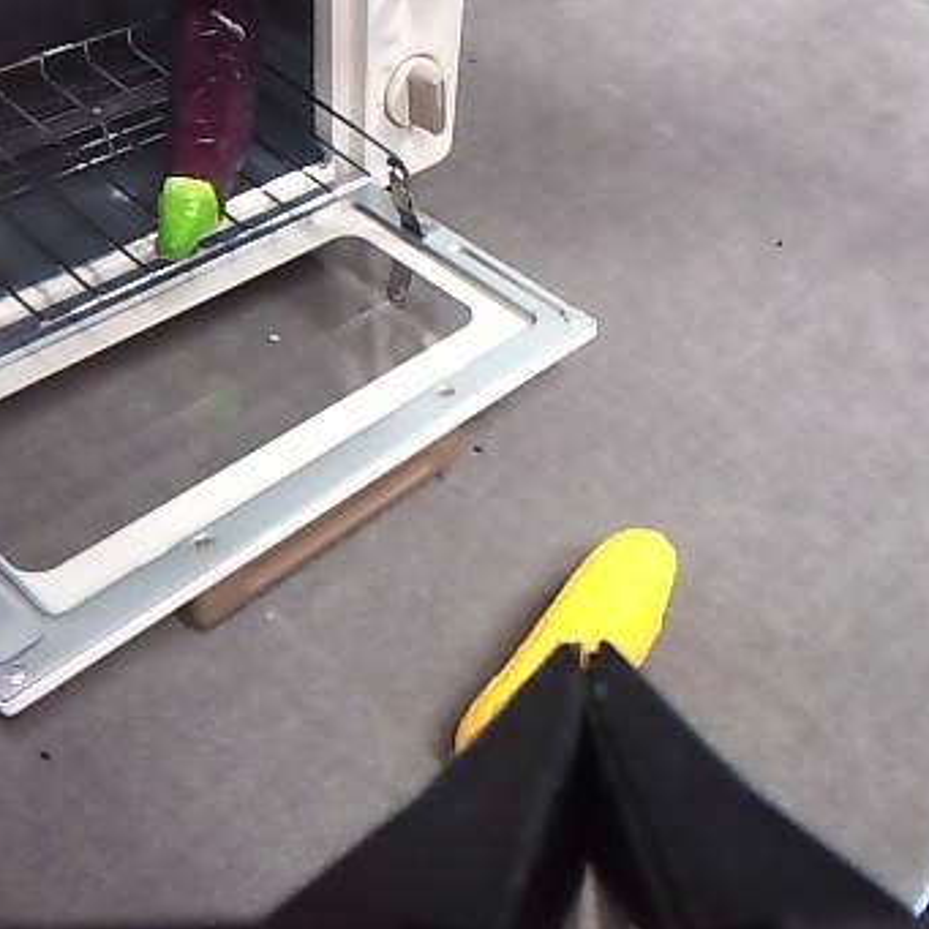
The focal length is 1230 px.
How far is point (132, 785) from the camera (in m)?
0.425
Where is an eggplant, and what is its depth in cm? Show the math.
Location: (205, 102)
Edges: (169, 118), (253, 126)
Size in pixels = √((253 − 169)² + (126 − 118)²) = 84 px
Real size ≈ 3.6 cm
Distance = focal length × real size ÷ size in pixels = 1230 × 3.6 ÷ 84 = 52.7 cm
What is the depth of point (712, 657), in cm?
49.7
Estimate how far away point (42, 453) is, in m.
0.521
